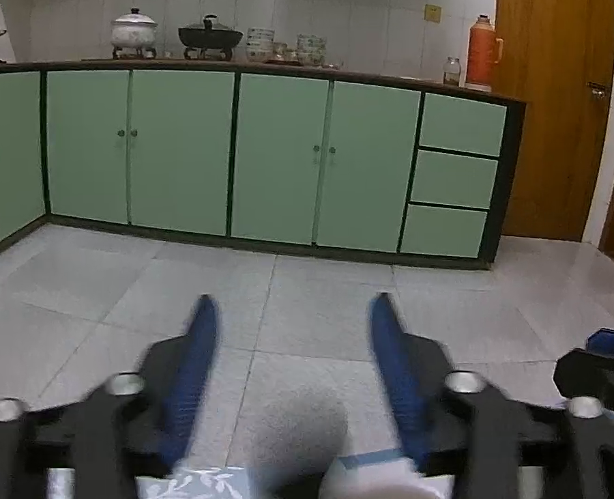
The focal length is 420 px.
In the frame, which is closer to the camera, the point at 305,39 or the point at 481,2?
the point at 305,39

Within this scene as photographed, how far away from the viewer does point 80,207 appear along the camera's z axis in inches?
69.68

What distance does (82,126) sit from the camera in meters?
1.611

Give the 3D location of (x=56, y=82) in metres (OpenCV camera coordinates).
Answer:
(-1.130, -0.721, 1.528)

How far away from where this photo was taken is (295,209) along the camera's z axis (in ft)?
5.683

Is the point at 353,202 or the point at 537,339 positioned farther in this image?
the point at 353,202

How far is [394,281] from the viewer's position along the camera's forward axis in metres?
1.682

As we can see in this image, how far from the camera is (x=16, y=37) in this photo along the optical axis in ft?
5.822

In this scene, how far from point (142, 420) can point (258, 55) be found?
5.685 ft

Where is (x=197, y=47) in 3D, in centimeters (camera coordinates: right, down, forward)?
(-50.0, -90.8, 169.7)

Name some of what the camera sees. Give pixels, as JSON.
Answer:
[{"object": "black spoon", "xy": [305, 440]}]

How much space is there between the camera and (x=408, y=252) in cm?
179.0

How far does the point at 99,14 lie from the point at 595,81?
9.737ft

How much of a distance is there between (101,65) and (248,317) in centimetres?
121.5

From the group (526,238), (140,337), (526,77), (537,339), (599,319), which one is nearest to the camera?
(140,337)

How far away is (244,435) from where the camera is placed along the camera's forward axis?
896 millimetres

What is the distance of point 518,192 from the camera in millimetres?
2237

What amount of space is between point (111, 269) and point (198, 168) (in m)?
0.547
